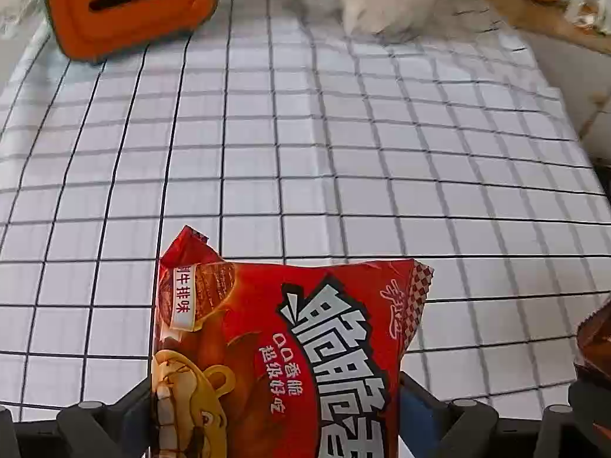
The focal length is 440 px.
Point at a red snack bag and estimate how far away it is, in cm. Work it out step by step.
Position in the image: (276, 365)
Edge pixels: (153, 355), (397, 390)
Span in the image = sqrt((397 - 153)^2 + (390 - 355)^2) = 246 px
Real span: about 7.5 cm
Depth = focal length * real span / span in the image = 440 * 7.5 / 246 = 13.4 cm
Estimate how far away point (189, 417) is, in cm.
12.0
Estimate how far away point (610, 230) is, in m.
0.36
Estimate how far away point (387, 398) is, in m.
0.13
